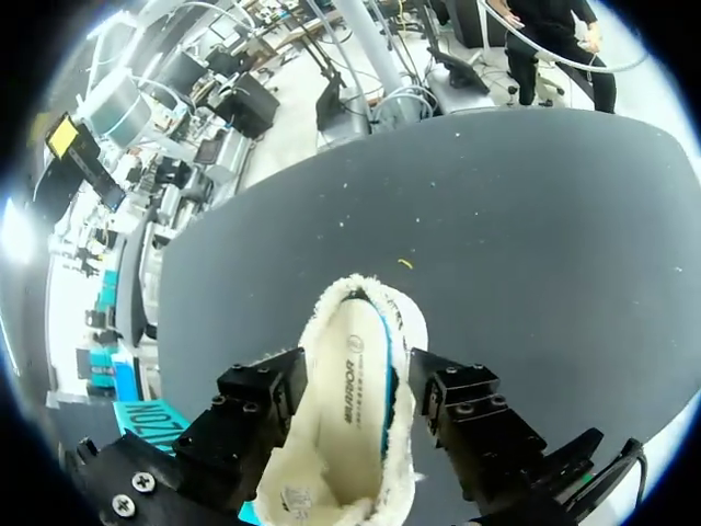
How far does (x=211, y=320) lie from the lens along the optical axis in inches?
11.28

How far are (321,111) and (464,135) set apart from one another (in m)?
0.82

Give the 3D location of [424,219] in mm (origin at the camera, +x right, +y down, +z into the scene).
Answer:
(56, -42, 183)

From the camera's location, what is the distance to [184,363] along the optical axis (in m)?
0.31

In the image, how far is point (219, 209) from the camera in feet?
1.12

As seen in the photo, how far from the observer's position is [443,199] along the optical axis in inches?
7.05

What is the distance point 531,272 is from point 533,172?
0.09 metres

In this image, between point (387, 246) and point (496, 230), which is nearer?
point (496, 230)

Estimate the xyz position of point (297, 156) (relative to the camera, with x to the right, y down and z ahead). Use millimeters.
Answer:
(-403, -770, 1398)

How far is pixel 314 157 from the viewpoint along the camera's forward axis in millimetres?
259

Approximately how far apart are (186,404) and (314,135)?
5.276 ft

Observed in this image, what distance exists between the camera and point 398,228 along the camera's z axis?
0.628 ft

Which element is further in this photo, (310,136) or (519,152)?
(310,136)

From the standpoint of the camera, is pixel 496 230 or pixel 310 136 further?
pixel 310 136

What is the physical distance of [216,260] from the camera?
1.013 feet

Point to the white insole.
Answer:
(352, 382)

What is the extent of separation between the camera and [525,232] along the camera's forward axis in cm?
14.4

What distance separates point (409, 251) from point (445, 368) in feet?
0.37
